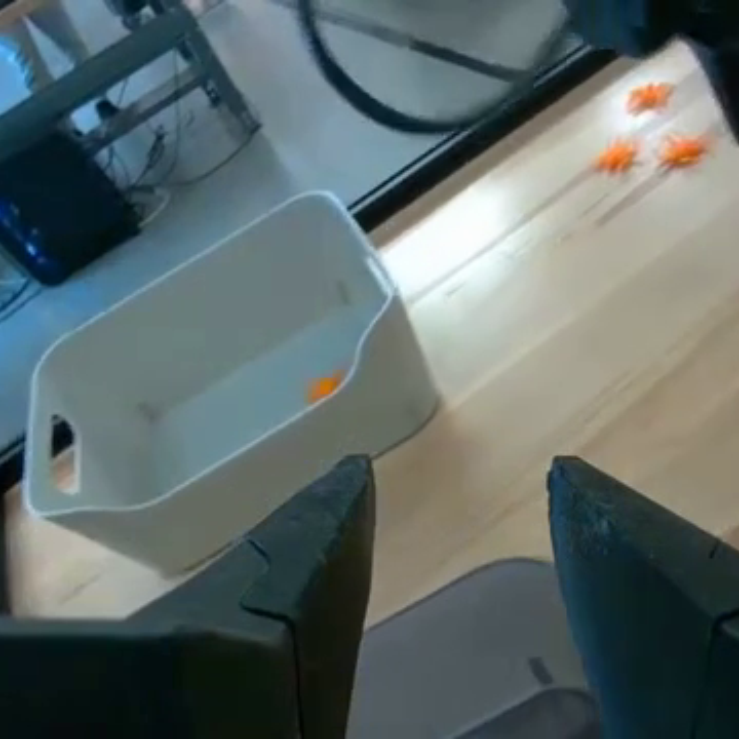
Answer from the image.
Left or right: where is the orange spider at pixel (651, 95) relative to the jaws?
right
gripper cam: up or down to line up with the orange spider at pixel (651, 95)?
up
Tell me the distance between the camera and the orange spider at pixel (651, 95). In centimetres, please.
45.6
